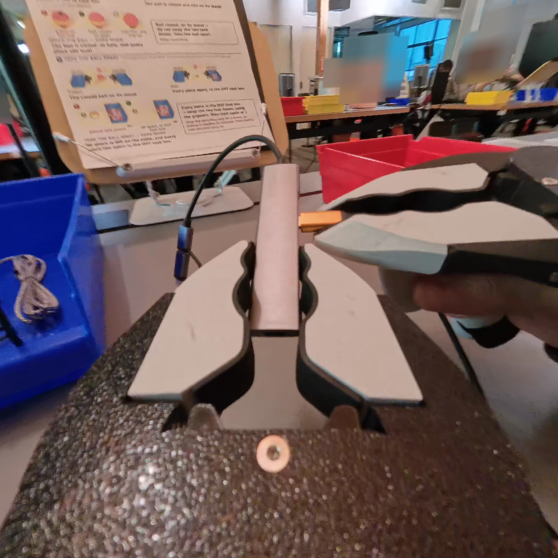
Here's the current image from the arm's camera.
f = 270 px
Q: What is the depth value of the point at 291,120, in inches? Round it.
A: 65
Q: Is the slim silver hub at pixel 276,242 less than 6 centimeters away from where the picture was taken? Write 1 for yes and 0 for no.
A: 0
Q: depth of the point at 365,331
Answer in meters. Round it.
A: 0.08
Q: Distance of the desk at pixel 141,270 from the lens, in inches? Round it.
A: 13
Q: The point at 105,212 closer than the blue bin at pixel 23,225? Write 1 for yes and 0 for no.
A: 0
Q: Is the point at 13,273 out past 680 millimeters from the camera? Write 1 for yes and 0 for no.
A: 0
